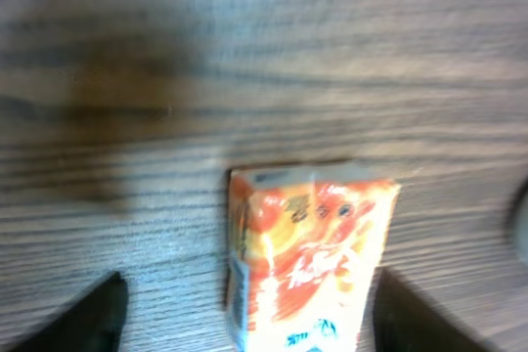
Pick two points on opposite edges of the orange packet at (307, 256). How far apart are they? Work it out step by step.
Actual size ≈ 5.5 cm
Endpoints: (229, 255), (379, 258)
Apparent size = √((379 − 229)² + (258 − 255)²) = 150 px
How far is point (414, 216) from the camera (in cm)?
14.7
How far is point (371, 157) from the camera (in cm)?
12.9
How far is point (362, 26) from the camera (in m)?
0.11
